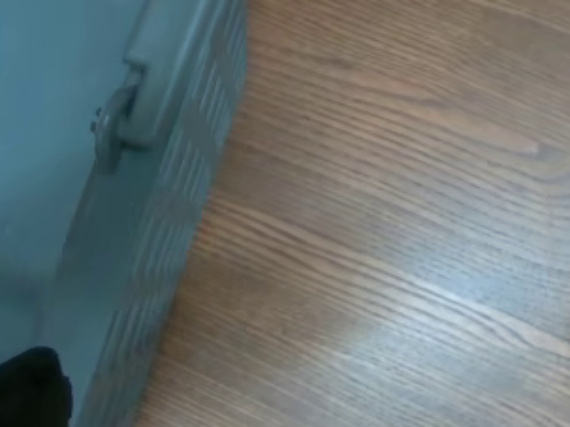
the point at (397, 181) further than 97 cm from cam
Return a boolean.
False
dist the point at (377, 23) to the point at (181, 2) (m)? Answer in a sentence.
Measured in 3D, the distance from the point at (377, 23) to the point at (181, 2) is 0.311 m.
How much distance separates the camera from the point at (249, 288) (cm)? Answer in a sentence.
The distance from the camera to the point at (249, 288) is 42.3 cm.
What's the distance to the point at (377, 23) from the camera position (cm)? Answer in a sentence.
The distance between the lens and the point at (377, 23) is 43.4 cm.
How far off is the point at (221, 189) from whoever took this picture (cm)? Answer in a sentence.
Measured from the camera, the point at (221, 189) is 43.1 cm away.
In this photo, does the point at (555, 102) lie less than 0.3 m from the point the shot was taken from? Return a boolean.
False
